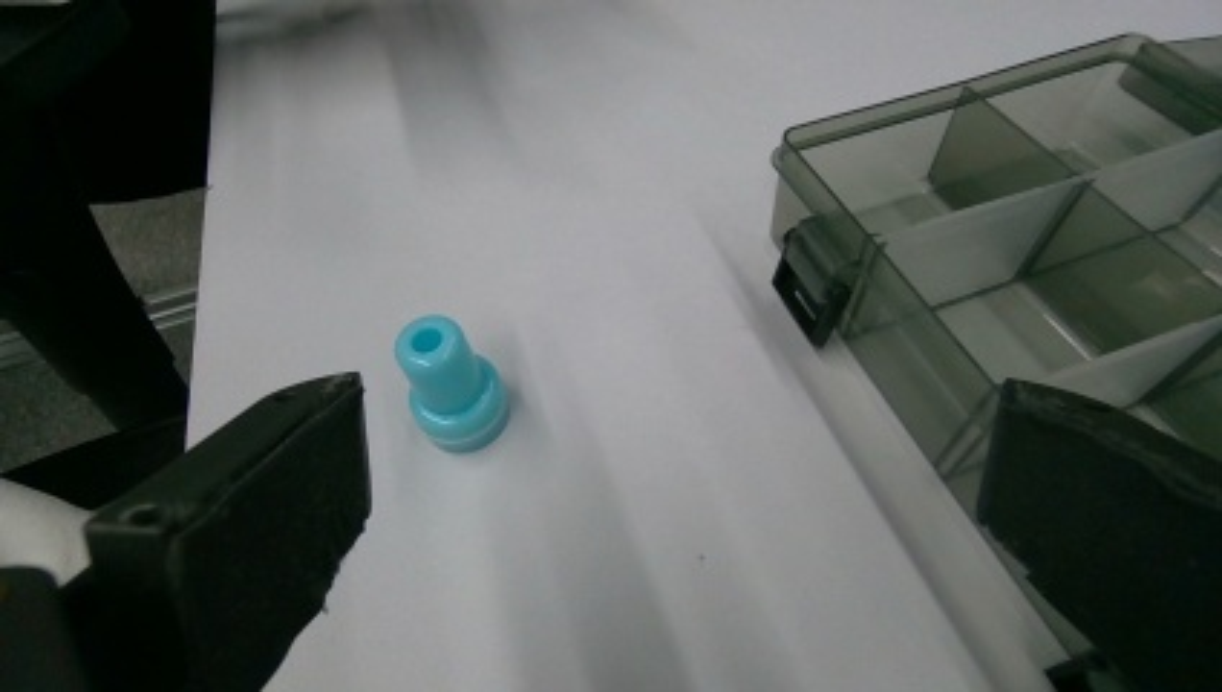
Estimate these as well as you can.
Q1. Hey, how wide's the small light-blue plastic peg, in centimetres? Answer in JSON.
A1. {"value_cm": 2.4}

